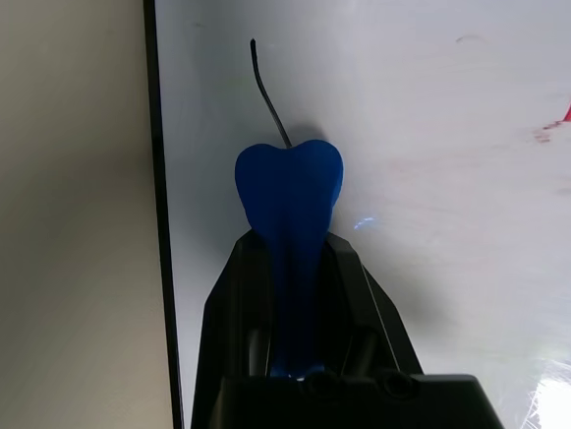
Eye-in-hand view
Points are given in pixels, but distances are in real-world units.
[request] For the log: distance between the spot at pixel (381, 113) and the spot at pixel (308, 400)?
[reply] 4 inches.
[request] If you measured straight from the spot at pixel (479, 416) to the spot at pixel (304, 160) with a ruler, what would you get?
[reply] 4 inches.
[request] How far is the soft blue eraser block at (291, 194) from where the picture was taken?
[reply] 5 inches.
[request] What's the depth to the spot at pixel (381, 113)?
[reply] 5 inches.
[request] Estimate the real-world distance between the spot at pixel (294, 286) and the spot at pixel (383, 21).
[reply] 4 inches.
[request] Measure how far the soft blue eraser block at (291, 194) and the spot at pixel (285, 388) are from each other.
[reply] 3 inches.
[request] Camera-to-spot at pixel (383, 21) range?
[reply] 5 inches.
